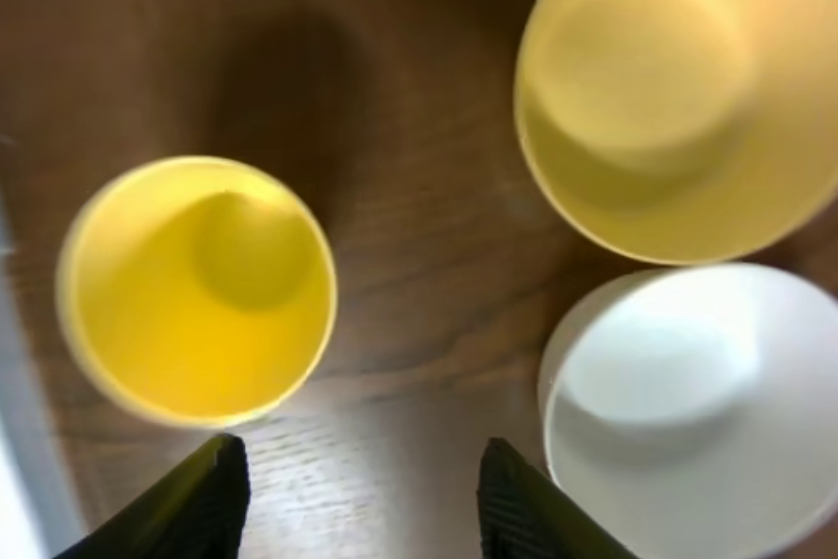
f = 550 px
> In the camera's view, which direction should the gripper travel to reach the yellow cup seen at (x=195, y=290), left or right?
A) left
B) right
A
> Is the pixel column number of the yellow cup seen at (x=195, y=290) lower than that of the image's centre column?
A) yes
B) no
A
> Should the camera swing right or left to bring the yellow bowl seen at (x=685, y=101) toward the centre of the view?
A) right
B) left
A
